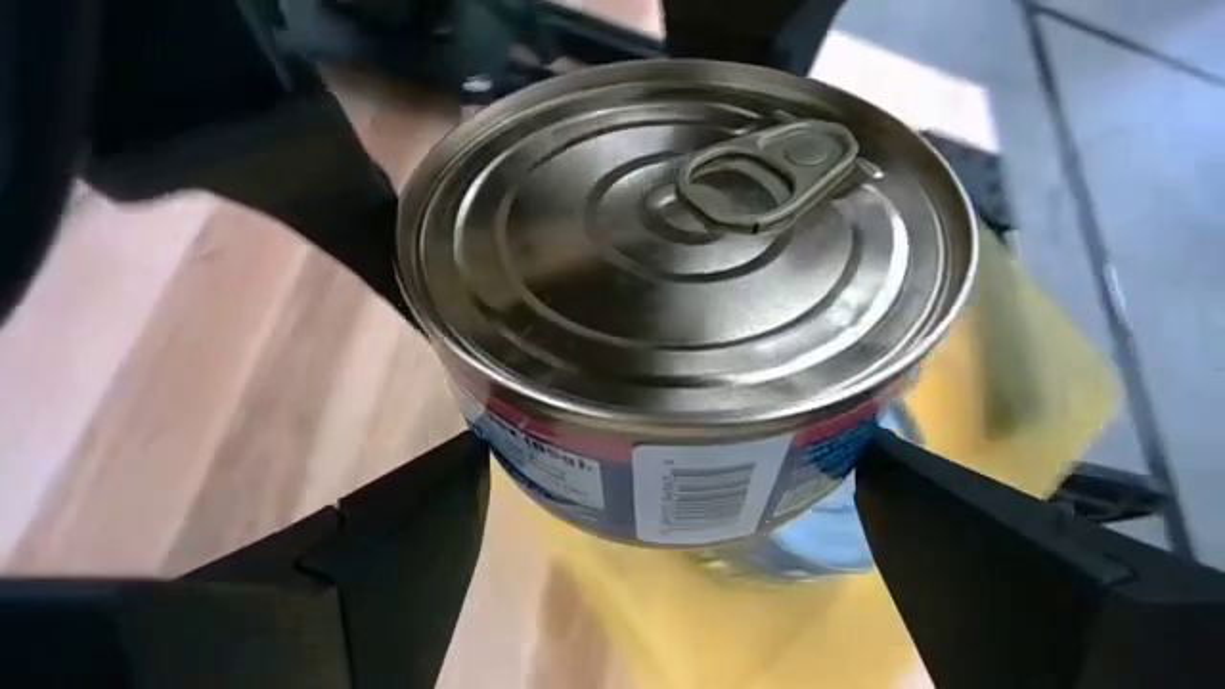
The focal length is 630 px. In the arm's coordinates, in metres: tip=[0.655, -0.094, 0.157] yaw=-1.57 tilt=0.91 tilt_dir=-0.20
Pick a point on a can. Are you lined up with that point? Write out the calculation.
Can: at (686, 240)
Going straight down, the gripper lands at: (675, 454)
Error right in the image ~ -0.011 m
Error up in the image ~ 0.016 m
Image right, in the arm's axes = (cos(yaw), sin(yaw)) = (cos(-1.57), sin(-1.57)) = (0.001, -1.000)
Image up, in the arm's axes = (-sin(yaw), cos(yaw)) = (1.000, 0.001)
Move = error right * image right + error up * image up = -0.011 * (0.001, -1.000) + 0.016 * (1.000, 0.001) = (0.016, 0.011) m
Goal = tip + move = (0.655, -0.094) + (0.016, 0.011) = (0.671, -0.083) m
Length of the move = sqrt(0.016**2 + 0.011**2) = 0.019 m
Lined up (within 0.02 m)? 0.019 < 0.02, so yes
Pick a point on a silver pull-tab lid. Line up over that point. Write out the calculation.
Silver pull-tab lid: at (793, 155)
Going straight down, the gripper lands at: (675, 454)
Error right in the image ~ 0.005 m
Error up in the image ~ 0.031 m
Image right, in the arm's axes = (cos(yaw), sin(yaw)) = (cos(-1.57), sin(-1.57)) = (0.001, -1.000)
Image up, in the arm's axes = (-sin(yaw), cos(yaw)) = (1.000, 0.001)
Move = error right * image right + error up * image up = 0.005 * (0.001, -1.000) + 0.031 * (1.000, 0.001) = (0.031, -0.005) m
Goal = tip + move = (0.655, -0.094) + (0.031, -0.005) = (0.686, -0.099) m
Length of the move = sqrt(0.031**2 + (-0.005)**2) = 0.031 m
Already lined up (within 0.02 m)? 0.031 >= 0.02, so no
